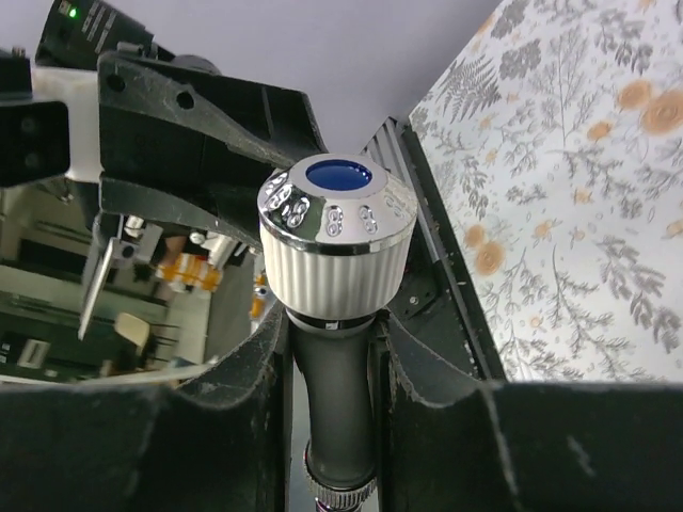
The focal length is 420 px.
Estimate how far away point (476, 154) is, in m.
0.54
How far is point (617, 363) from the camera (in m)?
0.32
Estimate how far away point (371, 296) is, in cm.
9.1
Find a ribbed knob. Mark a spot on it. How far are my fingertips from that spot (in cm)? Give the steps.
Where the fingertips would meet: at (333, 306), depth ≈ 14.9 cm
Ribbed knob: at (337, 218), depth ≈ 8.4 cm
Forward = object depth − fingertip depth = 8.4 − 14.9 = -6.5 cm
Right of the fingertips ≈ 0.2 cm
Down from the fingertips ≈ -2.5 cm
Total distance = √(forward² + right² + down²) = √((-6.5)² + 0.2² + (-2.5)²) = 7.0 cm
